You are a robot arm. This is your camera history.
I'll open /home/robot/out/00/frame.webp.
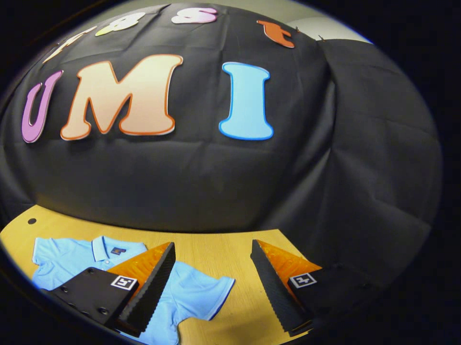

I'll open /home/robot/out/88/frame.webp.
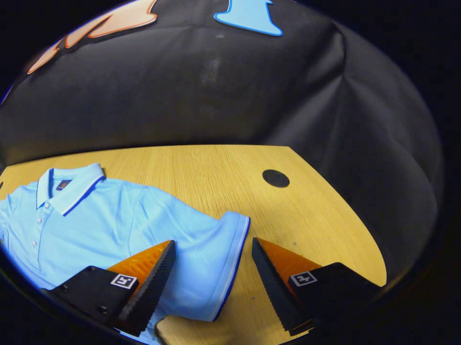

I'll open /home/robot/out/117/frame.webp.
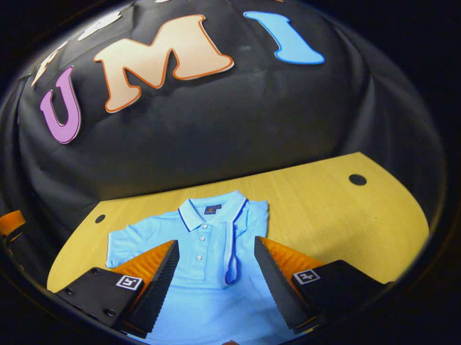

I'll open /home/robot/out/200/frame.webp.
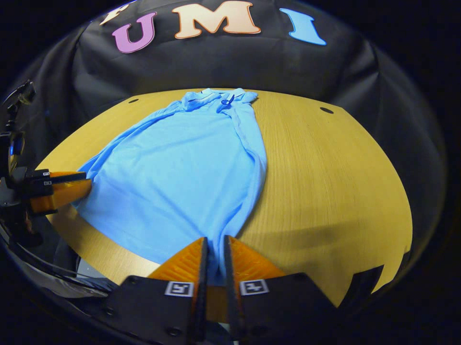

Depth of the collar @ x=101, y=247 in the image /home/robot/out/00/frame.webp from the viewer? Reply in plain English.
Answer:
It's about 0.248 metres away.
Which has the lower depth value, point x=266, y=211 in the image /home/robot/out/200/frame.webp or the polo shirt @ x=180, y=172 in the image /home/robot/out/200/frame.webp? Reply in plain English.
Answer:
Point x=266, y=211 in the image /home/robot/out/200/frame.webp is closest.
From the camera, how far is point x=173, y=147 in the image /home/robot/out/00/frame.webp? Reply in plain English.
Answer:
Around 0.362 metres.
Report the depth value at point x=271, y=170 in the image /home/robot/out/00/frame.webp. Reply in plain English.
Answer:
It's about 0.469 metres away.
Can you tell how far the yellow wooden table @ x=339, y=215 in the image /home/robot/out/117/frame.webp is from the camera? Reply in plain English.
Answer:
Around 0.243 metres.
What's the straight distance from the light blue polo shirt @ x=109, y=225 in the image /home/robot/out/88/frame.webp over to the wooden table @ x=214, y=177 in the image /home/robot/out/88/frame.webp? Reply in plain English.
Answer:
Close to 0.172 metres.
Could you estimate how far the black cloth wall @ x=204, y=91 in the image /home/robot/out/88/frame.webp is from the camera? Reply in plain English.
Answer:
0.257 metres or so.
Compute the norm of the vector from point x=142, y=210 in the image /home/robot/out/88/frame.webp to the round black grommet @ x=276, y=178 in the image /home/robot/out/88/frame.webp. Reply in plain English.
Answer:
I get 0.220 metres.
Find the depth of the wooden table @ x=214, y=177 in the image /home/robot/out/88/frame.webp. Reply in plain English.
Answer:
0.238 metres or so.
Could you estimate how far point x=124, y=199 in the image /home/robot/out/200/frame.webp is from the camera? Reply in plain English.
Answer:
Somewhere near 0.178 metres.
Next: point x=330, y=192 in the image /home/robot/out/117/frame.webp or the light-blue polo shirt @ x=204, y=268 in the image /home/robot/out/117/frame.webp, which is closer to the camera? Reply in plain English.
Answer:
The light-blue polo shirt @ x=204, y=268 in the image /home/robot/out/117/frame.webp sits closer.
